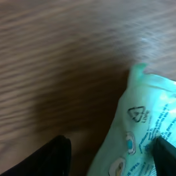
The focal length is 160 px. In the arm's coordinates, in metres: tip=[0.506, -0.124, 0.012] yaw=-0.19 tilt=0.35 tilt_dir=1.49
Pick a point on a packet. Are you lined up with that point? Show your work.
Packet: pixel (168, 121)
Going straight down, the gripper lands at: (109, 144)
Gap right in the image ≈ 0.032 m
Gap up in the image ≈ 0.016 m
Image right, in the arm's axes = (cos(yaw), sin(yaw)) = (cos(-0.19), sin(-0.19)) = (0.982, -0.189)
Image up, in the arm's axes = (-sin(yaw), cos(yaw)) = (0.189, 0.982)
Move = gap right · image right + gap up · image up = 0.032 · (0.982, -0.189) + 0.016 · (0.189, 0.982) = (0.034, 0.010) m
New position = tip + move = (0.506, -0.124) + (0.034, 0.010) = (0.540, -0.114) m
Distance to move = √(0.034² + 0.010²) = 0.035 m
Lined up (within 0.02 m)? 0.035 ≥ 0.02, so no
